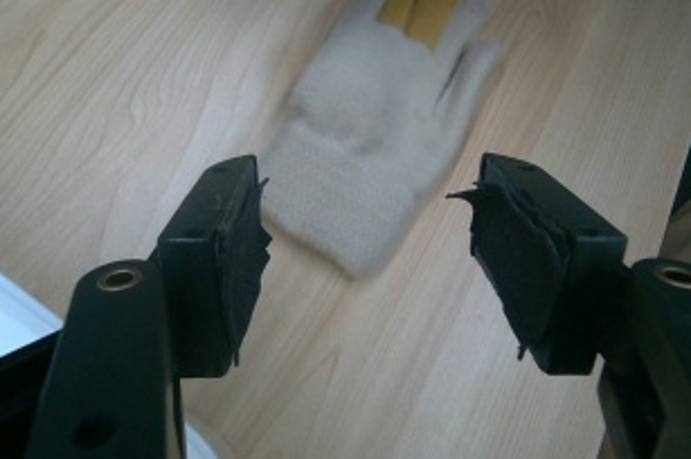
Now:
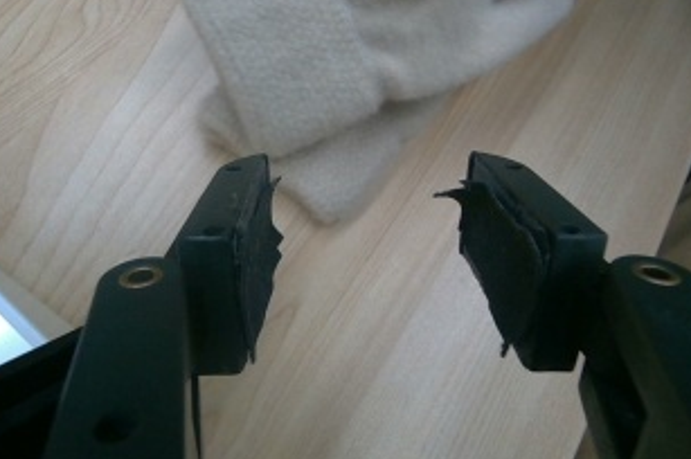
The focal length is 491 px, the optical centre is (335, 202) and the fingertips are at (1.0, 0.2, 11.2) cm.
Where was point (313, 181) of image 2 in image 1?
[343, 243]
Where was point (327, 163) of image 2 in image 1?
[353, 226]
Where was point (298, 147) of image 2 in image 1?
[325, 215]
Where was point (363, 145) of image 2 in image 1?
[383, 207]
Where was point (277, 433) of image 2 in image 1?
out of view
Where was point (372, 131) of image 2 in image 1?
[389, 194]
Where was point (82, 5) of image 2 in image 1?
[129, 102]
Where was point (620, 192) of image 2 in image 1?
[623, 203]
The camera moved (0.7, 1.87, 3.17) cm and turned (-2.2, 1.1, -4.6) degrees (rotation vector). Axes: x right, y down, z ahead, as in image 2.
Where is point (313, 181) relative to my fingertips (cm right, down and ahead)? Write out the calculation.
In image 1: (343, 243)
Lens distortion: small
Without the rotation = (343, 243) rotated by (2.2, -1.1, 4.6) degrees = (331, 224)
Parallax in y = 224 − 181 = 43 px
Pixels from centre = 224 − 202 = 22 px
Depth = (focal length × move down − pixels from centre × move ahead) ÷ parallax = (491 × 1.87 − 22 × 3.17) ÷ 43 = (918.17 − 69.74) ÷ 43 = 848.43 ÷ 43 = 19.7 cm
Right of the camera = (x − centre x) × depth ÷ focal length = (313 − 335) × 19.7 ÷ 491 = -0.9 cm
Down from the camera = (y − centre y) × depth ÷ focal length = (181 − 202) × 19.7 ÷ 491 = -0.8 cm
Offset = (right, down, depth) − fingertips = (-0.9, -0.8, 19.7) − (1.0, 0.2, 11.2) = (-1.9, -1.0, 8.5) cm
Between the fingers? no
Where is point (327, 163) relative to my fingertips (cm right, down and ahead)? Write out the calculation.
In image 1: (353, 226)
Lens distortion: small
Without the rotation = (353, 226) rotated by (2.2, -1.1, 4.6) degrees = (342, 208)
Parallax in y = 208 − 163 = 45 px
Pixels from centre = 208 − 202 = 6 px
Depth = (focal length × move down − pixels from centre × move ahead) ÷ parallax = (491 × 1.87 − 6 × 3.17) ÷ 45 = (918.17 − 19.02) ÷ 45 = 899.15 ÷ 45 = 20.0 cm
Right of the camera = (x − centre x) × depth ÷ focal length = (327 − 335) × 20.0 ÷ 491 = -0.3 cm
Down from the camera = (y − centre y) × depth ÷ focal length = (163 − 202) × 20.0 ÷ 491 = -1.6 cm
Offset = (right, down, depth) − fingertips = (-0.3, -1.6, 20.0) − (1.0, 0.2, 11.2) = (-1.3, -1.8, 8.8) cm
Between the fingers? no
